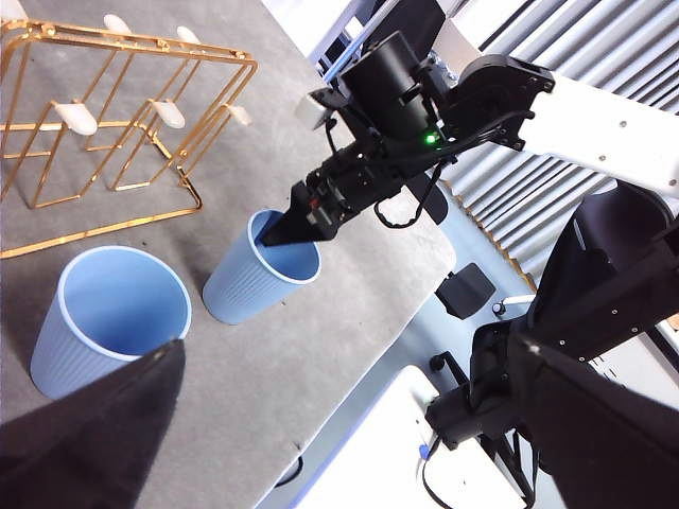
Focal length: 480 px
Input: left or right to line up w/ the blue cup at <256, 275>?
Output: left
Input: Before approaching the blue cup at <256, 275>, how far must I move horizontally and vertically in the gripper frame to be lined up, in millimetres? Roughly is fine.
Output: 79 to the left, 90 down
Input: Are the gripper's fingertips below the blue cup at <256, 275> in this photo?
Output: yes
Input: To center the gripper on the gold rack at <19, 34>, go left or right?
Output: left
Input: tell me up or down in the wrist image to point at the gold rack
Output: up
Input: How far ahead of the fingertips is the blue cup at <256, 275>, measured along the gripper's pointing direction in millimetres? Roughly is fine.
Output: 268
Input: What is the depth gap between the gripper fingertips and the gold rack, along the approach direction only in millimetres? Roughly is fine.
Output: 213
